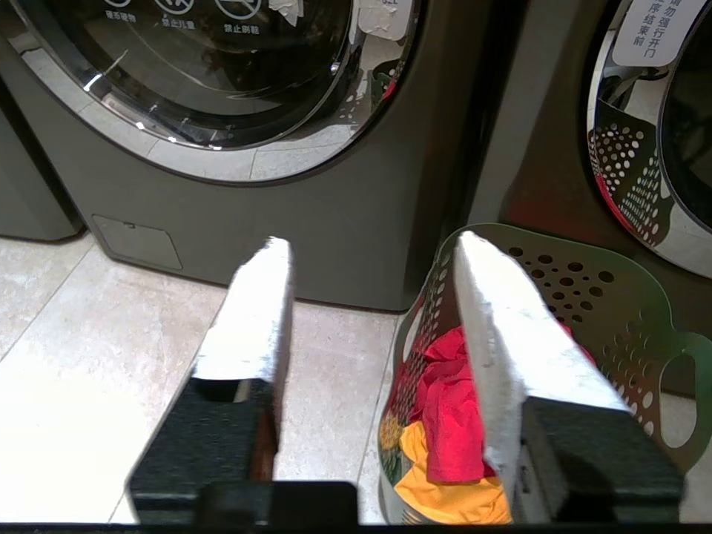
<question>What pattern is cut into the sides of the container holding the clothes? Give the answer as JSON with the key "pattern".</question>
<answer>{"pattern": "many small holes"}</answer>
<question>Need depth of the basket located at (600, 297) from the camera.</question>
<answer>The depth is 658 mm.</answer>
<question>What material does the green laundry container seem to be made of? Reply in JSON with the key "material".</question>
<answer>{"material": "plastic"}</answer>
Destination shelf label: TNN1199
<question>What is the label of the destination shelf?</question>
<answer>TNN1199</answer>
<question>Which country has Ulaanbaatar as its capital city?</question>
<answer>Ulaanbaatar is the capital of Mongolia.</answer>
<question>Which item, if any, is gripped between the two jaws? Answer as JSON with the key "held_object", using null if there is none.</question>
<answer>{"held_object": null}</answer>
